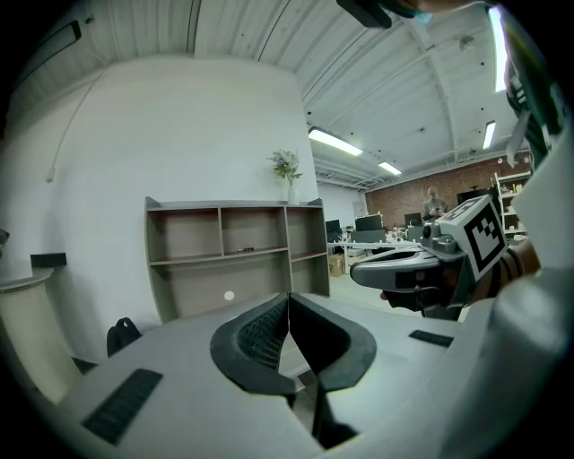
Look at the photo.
* **the point at (393, 220) depth from viewpoint:** 4.461 m.
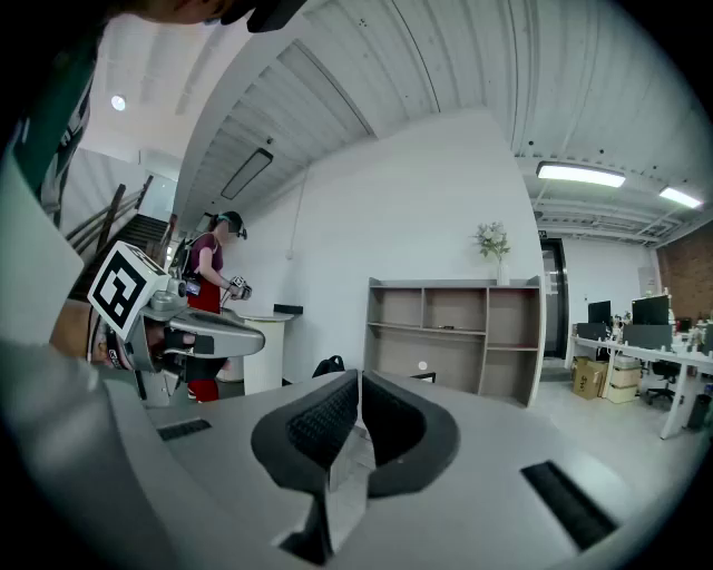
* **the point at (285, 166) depth from viewpoint:** 2.130 m.
